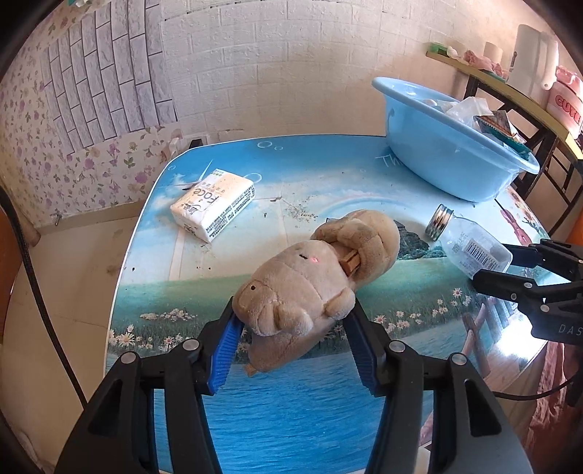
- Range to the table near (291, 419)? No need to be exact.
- Approximately 95 mm.
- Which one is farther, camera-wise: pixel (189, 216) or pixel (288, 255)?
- Pixel (189, 216) sits farther back.
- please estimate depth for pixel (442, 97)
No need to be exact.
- It's roughly 264 mm from the lens.
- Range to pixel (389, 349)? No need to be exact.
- Close to 72 mm.
